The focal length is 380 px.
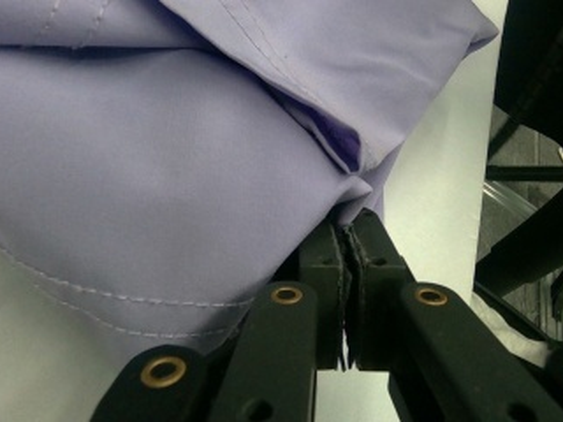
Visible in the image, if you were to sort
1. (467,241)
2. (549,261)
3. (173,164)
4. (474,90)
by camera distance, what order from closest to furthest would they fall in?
(173,164), (467,241), (474,90), (549,261)

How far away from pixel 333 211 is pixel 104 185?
0.057m

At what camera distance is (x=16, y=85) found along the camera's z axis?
0.276 feet

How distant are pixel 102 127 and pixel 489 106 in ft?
0.641

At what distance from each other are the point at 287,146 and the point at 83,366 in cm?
8.6

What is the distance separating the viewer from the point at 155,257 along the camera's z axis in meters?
0.080

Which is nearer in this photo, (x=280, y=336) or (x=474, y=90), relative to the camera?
(x=280, y=336)

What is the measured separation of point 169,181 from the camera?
0.081 m

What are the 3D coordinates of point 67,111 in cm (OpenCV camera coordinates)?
(-4.5, -2.1, 8.3)

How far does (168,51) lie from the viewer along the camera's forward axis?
92 millimetres

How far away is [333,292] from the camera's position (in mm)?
80

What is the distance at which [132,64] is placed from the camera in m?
0.091

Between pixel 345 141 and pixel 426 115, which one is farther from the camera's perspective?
pixel 426 115

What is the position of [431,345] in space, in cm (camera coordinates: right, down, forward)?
(2.3, 2.1, 5.8)

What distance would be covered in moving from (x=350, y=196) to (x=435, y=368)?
0.053 meters

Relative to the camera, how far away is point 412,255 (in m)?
0.135

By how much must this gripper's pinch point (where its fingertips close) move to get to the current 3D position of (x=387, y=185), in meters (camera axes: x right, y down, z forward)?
(0.026, -0.017, 0.033)

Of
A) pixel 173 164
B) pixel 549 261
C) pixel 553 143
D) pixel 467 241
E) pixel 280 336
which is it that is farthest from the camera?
pixel 553 143

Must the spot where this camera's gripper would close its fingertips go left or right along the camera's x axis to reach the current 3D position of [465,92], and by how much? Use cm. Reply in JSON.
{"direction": "right", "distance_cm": 8.3}

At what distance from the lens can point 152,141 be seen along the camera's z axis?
0.274 feet

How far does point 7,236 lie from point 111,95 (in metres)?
0.037

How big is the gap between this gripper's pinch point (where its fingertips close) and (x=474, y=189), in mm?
89

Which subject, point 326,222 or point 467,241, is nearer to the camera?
point 326,222

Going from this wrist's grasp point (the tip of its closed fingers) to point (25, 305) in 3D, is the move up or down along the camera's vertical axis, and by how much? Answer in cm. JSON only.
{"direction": "down", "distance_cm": 2.0}

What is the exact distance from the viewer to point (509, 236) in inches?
14.95

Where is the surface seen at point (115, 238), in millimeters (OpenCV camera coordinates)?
(-34, 6, 80)
